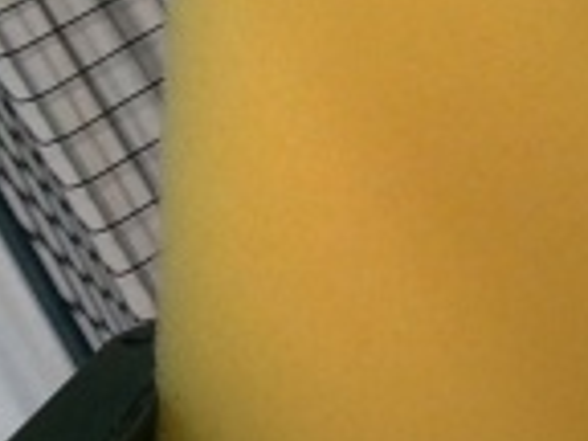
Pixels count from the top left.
Estimate depth: the surface at x=385, y=128.
69 mm
need distance the surface at x=385, y=128 to the surface at x=242, y=426
26 mm
From the camera, how far is the surface at x=532, y=189?
67 mm
How far does the camera sit from the surface at x=242, y=426?
72 mm
Please report the distance between the lens and the surface at x=226, y=426.
72 mm
Compute the depth of the surface at x=545, y=373 in camera coordinates.
66 mm
How far back from the lens is the surface at x=336, y=340?
69 mm
